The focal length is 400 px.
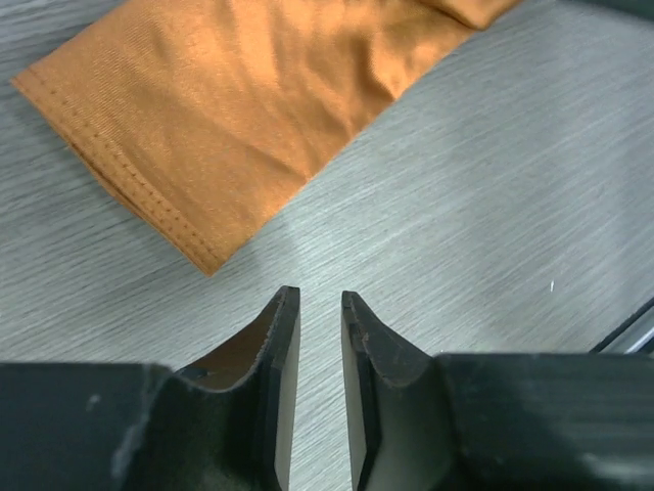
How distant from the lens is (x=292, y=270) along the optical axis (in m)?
0.191

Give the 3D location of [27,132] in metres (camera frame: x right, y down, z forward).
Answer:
(-0.099, -0.038, 0.130)

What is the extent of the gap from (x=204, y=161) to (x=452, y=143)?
0.136 m

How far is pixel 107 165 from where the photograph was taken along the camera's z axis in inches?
5.27

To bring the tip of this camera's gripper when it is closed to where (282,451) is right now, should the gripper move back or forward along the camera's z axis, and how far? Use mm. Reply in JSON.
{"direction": "back", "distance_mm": 62}

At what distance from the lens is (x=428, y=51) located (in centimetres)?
17.9

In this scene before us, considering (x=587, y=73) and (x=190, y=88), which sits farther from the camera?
(x=587, y=73)

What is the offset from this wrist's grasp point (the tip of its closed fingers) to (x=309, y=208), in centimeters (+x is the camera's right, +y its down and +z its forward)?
(-0.5, -3.7, 3.7)

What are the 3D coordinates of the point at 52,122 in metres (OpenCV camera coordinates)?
(-0.086, -0.039, 0.124)

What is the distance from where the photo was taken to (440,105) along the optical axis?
0.208m

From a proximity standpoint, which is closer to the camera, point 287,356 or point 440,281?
point 287,356

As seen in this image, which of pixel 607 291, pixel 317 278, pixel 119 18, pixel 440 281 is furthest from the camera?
pixel 607 291

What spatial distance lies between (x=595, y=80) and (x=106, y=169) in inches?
11.71

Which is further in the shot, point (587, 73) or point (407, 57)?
point (587, 73)

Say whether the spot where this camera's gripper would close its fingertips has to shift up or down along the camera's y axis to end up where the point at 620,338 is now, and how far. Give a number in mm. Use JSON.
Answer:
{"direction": "down", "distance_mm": 68}

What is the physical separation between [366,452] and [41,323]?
137 millimetres

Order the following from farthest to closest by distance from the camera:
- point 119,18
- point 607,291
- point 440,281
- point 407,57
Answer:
point 607,291 → point 440,281 → point 407,57 → point 119,18

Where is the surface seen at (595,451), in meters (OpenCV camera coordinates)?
(0.020, 0.015, 0.030)

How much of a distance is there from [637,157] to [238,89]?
1.063 feet

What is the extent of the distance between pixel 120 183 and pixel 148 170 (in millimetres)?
10

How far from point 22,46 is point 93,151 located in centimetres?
3.7

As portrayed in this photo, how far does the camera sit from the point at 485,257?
10.04 inches

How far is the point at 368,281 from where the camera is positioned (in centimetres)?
21.4

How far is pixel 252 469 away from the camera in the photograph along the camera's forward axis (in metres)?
0.064

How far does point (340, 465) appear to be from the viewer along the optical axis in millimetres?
238

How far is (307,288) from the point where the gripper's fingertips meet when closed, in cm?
4.8

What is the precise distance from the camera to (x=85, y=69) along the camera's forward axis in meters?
0.124
